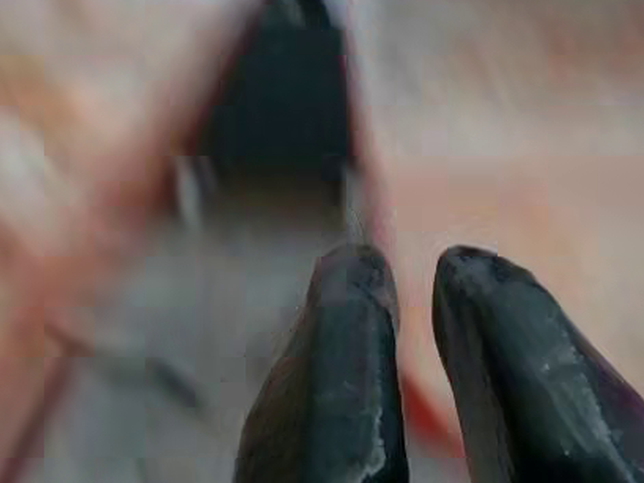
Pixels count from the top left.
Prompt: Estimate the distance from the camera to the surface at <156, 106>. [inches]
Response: 14.6 in

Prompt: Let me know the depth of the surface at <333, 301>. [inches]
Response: 3.1 in

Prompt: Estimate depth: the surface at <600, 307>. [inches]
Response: 8.8 in

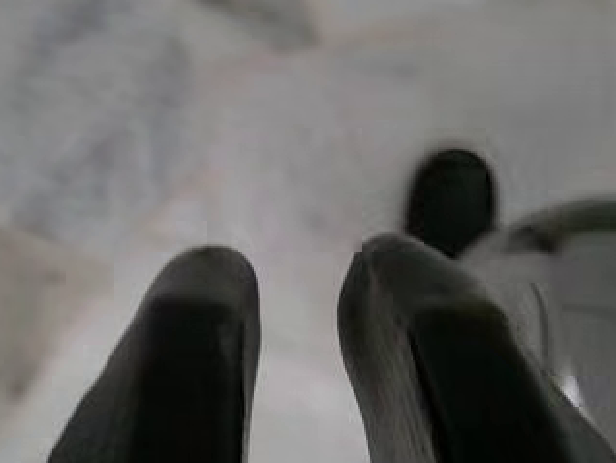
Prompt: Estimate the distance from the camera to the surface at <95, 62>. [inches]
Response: 25.9 in

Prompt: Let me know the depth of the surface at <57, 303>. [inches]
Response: 27.2 in

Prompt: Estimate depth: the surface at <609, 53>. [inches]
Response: 25.1 in

